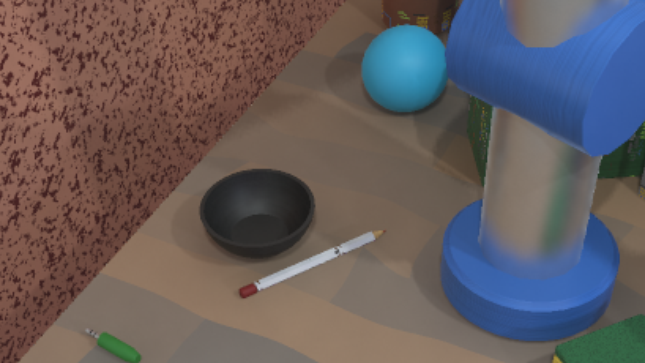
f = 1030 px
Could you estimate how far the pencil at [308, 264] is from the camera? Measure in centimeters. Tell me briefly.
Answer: Roughly 70.1 centimetres.
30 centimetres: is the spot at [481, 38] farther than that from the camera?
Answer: yep
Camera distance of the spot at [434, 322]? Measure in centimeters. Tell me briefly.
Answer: It's roughly 66.8 centimetres from the lens.
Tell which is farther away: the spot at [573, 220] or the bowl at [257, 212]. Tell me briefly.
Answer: The bowl at [257, 212] is deeper.
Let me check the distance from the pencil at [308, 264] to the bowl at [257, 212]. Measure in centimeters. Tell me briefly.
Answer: Straight line: 6.5 centimetres.
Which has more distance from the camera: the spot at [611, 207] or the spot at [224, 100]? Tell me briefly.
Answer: It would be the spot at [224, 100].
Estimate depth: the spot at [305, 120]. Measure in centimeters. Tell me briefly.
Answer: Roughly 82.9 centimetres.
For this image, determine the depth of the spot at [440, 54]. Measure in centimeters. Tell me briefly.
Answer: Somewhere near 79.8 centimetres.
